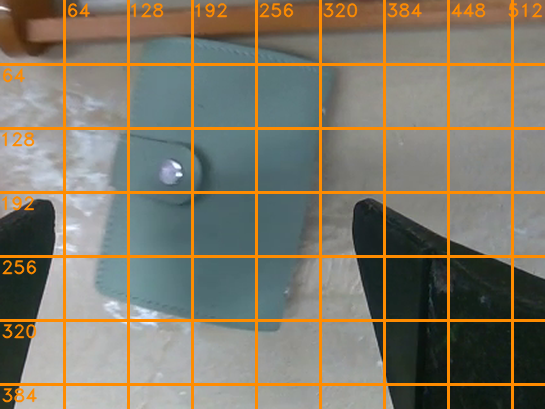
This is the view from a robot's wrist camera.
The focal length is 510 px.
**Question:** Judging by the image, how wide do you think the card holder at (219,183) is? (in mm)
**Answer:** 78 mm

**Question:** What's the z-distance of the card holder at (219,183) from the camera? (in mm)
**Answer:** 194 mm

